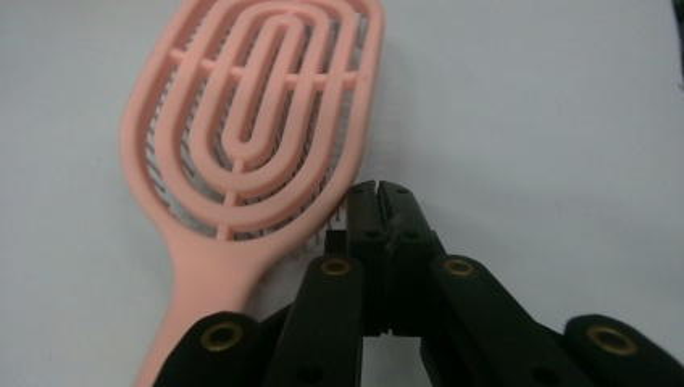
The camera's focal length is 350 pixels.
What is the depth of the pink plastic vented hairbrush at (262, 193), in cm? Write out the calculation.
Actual span: about 5.4 cm
Edges: (134, 193), (342, 193)
Apparent span = 342 - 134 = 208 px
Depth = focal length * actual span / apparent span = 350 * 5.4 / 208 = 9.1 cm
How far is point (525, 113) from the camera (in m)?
0.155
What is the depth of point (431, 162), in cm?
14.1
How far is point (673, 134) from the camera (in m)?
0.155
